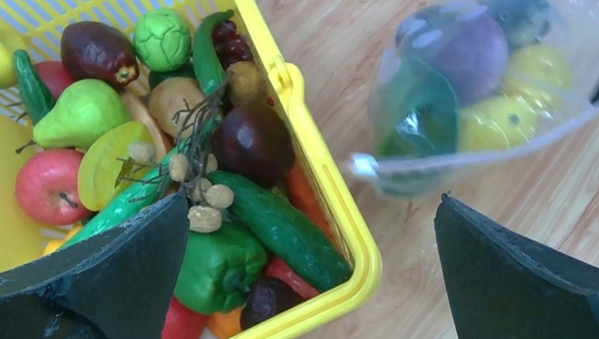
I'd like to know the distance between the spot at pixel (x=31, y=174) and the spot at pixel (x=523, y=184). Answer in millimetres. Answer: 488
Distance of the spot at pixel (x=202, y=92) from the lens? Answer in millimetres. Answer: 446
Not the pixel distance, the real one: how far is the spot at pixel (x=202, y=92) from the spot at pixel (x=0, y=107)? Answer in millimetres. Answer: 224
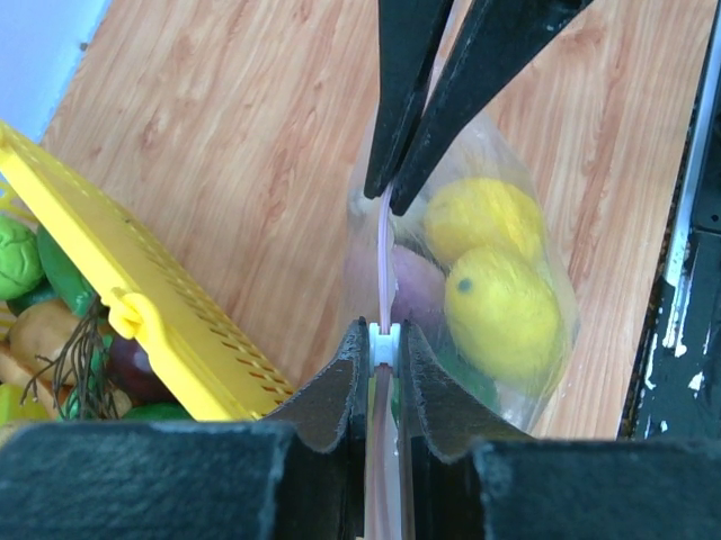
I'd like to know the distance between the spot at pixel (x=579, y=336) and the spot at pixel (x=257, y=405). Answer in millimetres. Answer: 270
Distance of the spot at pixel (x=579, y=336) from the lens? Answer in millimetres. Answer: 401
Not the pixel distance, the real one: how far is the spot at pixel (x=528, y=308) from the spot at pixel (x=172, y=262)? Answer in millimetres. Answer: 367
